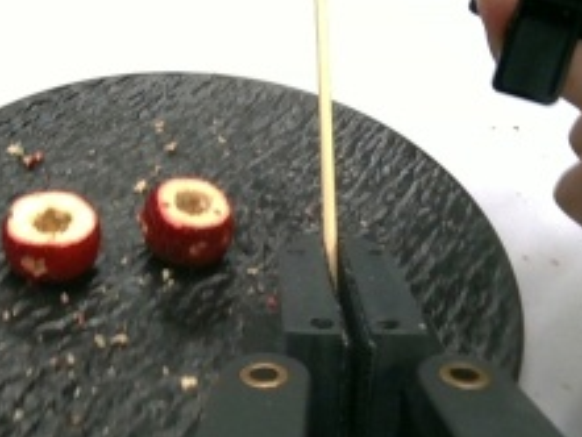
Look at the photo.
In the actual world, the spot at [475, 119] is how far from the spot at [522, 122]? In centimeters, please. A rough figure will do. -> The spot at [475, 119] and the spot at [522, 122] sit about 3 centimeters from each other.
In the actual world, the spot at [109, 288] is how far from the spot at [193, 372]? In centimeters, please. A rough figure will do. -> The spot at [109, 288] and the spot at [193, 372] sit about 4 centimeters from each other.
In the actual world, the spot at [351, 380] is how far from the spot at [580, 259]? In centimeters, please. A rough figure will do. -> The spot at [351, 380] and the spot at [580, 259] sit about 21 centimeters from each other.
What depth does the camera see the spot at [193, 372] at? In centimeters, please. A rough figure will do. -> From the viewpoint of this photo, the spot at [193, 372] is 16 centimeters away.
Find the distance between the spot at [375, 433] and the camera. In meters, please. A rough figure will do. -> In camera coordinates, the spot at [375, 433] has a depth of 0.07 meters.
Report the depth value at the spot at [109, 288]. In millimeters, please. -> The spot at [109, 288] appears at a camera distance of 181 millimeters.
